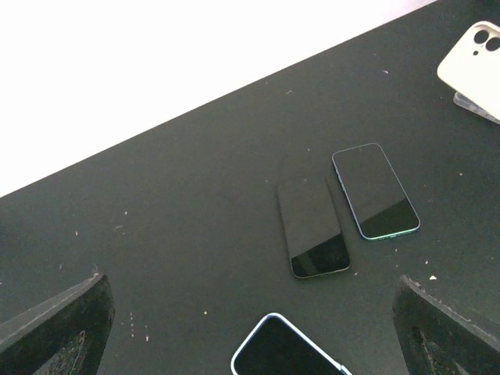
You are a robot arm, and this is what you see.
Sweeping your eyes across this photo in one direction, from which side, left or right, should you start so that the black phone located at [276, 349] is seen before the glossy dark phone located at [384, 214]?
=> left
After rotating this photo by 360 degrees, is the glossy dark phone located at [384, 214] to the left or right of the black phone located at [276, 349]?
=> right
